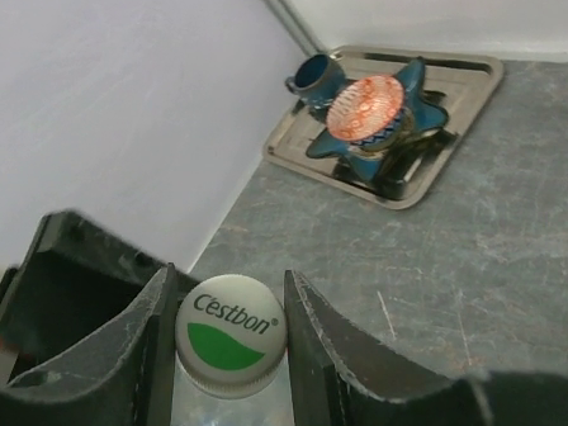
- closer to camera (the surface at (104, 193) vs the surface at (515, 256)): surface at (515, 256)
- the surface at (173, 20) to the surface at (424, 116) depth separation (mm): 107
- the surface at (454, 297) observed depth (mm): 580
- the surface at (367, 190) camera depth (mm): 725
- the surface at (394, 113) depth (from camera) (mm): 687
